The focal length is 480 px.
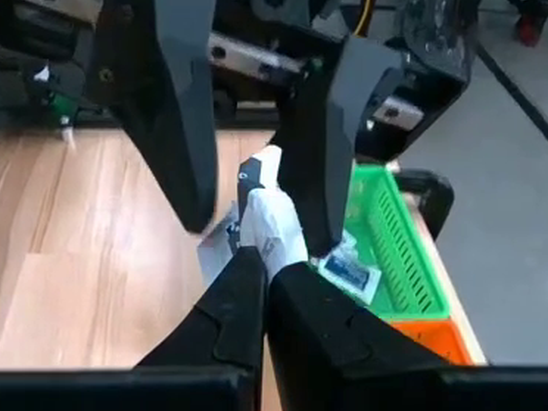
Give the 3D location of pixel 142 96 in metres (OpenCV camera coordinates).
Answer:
(-0.043, -0.035, 0.149)

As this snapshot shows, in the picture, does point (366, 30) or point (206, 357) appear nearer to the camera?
point (206, 357)

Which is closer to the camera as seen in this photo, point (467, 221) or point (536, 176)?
point (467, 221)

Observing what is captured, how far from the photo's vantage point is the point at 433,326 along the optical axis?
0.331 m

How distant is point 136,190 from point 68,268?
104mm

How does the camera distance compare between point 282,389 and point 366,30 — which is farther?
point 366,30

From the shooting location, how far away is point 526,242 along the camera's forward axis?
1672 millimetres

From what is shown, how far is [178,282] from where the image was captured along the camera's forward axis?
0.390 metres

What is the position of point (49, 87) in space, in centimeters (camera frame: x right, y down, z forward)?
(-24.3, -12.8, 48.8)

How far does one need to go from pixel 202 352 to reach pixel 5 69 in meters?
0.503

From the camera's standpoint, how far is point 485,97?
2291 mm

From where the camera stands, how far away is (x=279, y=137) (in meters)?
0.186

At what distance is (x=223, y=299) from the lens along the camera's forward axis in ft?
0.255

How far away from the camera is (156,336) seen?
1.165ft

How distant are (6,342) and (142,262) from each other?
0.118m

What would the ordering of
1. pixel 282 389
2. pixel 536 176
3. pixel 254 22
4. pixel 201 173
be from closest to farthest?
pixel 282 389 < pixel 201 173 < pixel 254 22 < pixel 536 176

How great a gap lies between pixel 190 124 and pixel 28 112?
1.428 ft

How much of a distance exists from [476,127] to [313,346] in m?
2.239

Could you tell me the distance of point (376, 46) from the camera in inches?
6.82

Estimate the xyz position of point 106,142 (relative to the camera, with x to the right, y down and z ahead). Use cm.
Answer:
(-18.1, -6.9, 49.8)

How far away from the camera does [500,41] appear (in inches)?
106.98

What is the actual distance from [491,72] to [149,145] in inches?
104.68

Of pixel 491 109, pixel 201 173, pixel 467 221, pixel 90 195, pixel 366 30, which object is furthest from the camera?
pixel 366 30
